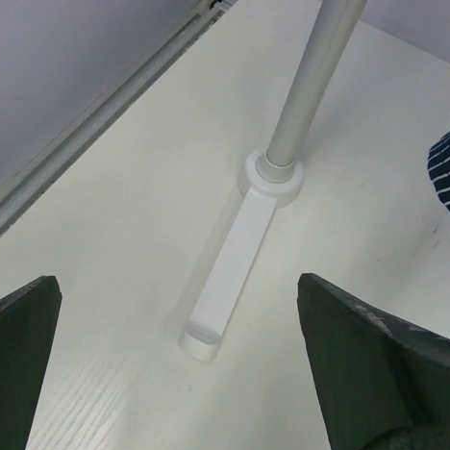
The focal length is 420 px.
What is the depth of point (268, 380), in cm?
32.8
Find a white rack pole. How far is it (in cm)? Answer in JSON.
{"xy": [286, 139], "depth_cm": 34.1}
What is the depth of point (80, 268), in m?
0.356
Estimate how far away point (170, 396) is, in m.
0.317
